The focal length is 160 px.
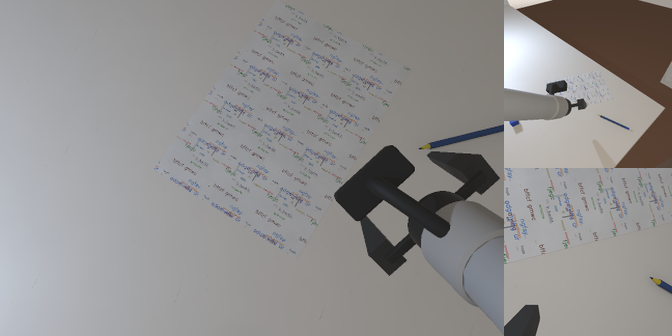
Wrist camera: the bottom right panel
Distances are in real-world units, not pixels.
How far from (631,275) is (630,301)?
3.1 centimetres

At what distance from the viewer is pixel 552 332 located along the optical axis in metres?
0.15

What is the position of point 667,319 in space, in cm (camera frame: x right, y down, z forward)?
(9.8, 8.4, 19.9)

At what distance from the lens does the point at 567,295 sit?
16.4 centimetres

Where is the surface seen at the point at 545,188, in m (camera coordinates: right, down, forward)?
(-0.046, -0.069, 0.173)

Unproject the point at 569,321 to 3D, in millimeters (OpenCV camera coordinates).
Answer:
(-19, 70, 161)

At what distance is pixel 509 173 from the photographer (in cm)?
16.3

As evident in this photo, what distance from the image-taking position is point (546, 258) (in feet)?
0.53

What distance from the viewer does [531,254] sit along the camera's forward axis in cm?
15.8

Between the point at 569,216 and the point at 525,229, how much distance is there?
50mm

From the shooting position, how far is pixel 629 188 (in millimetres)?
211

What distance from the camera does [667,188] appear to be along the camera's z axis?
0.23 m

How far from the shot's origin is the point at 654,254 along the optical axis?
8.19 inches

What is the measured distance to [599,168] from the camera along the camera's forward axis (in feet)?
0.66
